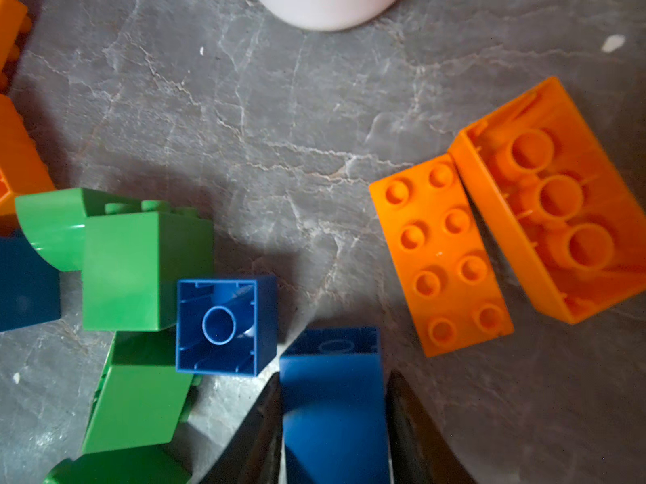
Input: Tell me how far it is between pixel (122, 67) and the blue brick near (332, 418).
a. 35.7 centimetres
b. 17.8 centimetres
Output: b
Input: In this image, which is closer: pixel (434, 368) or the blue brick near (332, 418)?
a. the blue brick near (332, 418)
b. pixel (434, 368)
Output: a
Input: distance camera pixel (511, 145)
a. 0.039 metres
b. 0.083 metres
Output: b
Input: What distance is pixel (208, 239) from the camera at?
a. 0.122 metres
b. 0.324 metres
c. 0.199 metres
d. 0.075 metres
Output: a
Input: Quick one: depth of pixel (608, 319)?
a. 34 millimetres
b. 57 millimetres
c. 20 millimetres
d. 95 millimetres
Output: d
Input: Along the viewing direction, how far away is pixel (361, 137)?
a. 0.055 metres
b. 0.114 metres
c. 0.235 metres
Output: b
